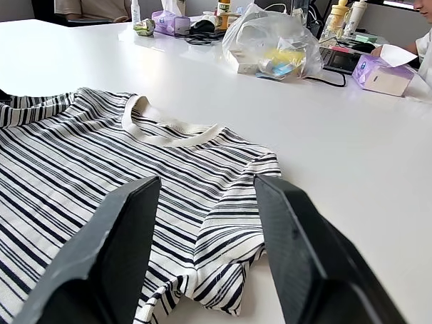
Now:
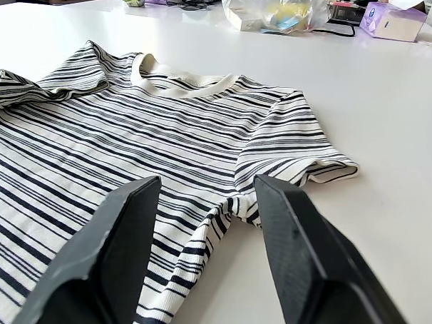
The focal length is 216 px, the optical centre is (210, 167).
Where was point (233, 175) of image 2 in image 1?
[195, 241]
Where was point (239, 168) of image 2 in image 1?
[201, 234]
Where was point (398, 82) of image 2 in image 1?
[376, 143]
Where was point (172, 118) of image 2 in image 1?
[152, 169]
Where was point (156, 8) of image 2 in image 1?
[164, 38]
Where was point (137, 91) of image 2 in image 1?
[124, 136]
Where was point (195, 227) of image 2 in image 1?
[146, 298]
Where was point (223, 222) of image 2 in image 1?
[172, 297]
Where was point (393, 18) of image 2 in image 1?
[382, 73]
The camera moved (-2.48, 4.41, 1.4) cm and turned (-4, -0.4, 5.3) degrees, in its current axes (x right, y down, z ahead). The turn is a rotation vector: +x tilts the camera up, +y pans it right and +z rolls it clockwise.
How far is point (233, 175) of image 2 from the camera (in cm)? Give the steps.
Match in image 1: (195, 241)
Lens distortion: small
Without the rotation = (195, 241) rotated by (4, 0.4, -5.3) degrees = (203, 225)
Disparity in y = 225 - 175 = 50 px
Pixels from centre = 225 - 167 = 58 px
Depth = (focal length × move down - pixels from centre × move ahead) / disparity = (216 × 4.41 - 58 × 1.4) / 50 = (952.56 - 81.2) / 50 = 871.36 / 50 = 17.4 cm
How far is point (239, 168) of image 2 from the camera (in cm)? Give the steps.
Match in image 1: (201, 234)
Lens distortion: small
Without the rotation = (201, 234) rotated by (4, 0.4, -5.3) degrees = (208, 218)
Disparity in y = 218 - 168 = 50 px
Pixels from centre = 218 - 167 = 51 px
Depth = (focal length × move down - pixels from centre × move ahead) / disparity = (216 × 4.41 - 51 × 1.4) / 50 = (952.56 - 71.4) / 50 = 881.16 / 50 = 17.6 cm
